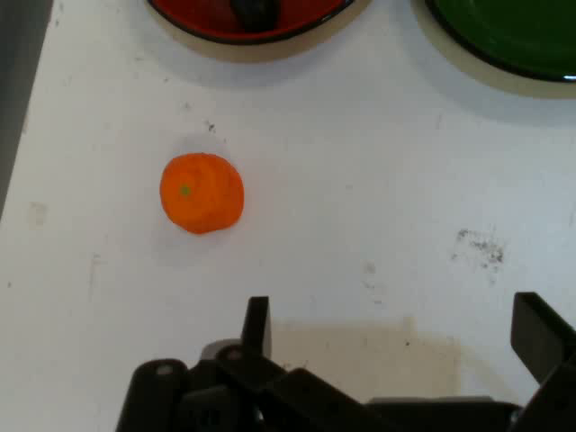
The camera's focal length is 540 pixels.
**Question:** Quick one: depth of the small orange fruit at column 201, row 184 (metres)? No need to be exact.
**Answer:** 0.40 metres

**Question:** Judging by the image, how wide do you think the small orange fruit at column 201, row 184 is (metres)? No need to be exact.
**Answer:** 0.06 metres

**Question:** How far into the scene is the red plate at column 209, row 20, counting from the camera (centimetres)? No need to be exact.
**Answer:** 47 centimetres

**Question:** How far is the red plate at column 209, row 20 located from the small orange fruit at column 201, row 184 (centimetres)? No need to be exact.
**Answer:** 16 centimetres

